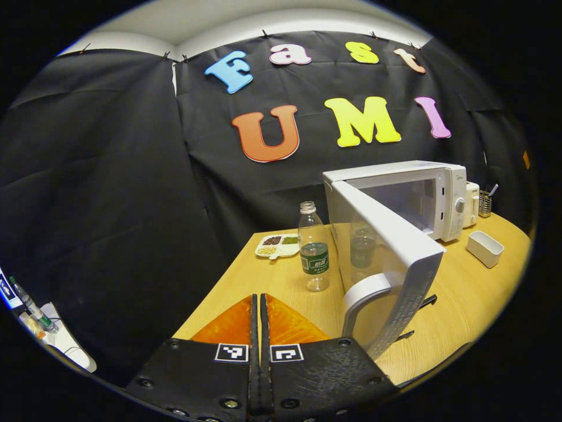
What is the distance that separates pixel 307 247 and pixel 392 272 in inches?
9.88

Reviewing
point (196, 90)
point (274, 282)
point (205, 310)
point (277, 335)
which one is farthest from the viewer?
point (196, 90)

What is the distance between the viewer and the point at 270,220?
2.758 ft

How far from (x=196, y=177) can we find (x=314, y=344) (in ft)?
2.786

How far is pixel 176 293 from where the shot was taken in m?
0.644

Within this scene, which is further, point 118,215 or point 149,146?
point 149,146

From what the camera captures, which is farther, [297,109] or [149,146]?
[297,109]

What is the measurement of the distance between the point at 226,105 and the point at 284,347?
3.134 ft

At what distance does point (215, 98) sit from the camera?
71.2 centimetres

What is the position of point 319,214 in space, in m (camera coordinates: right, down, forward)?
(0.176, 0.019, 0.828)

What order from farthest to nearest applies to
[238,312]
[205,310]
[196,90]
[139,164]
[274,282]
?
[196,90], [139,164], [274,282], [205,310], [238,312]

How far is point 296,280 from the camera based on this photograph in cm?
42.3

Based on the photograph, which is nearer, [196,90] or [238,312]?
[238,312]

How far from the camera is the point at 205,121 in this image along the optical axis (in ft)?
2.395

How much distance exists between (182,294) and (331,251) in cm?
66.1

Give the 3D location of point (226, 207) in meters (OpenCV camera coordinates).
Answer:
(-0.252, -0.017, 0.836)

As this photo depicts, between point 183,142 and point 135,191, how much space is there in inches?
13.56

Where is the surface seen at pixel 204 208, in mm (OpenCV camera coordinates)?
(-349, -12, 804)

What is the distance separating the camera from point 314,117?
28.78 inches

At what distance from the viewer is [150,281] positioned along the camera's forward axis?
55.5cm

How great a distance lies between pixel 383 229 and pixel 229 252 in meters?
0.869

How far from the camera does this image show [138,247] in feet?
1.749

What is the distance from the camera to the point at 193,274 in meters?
0.728
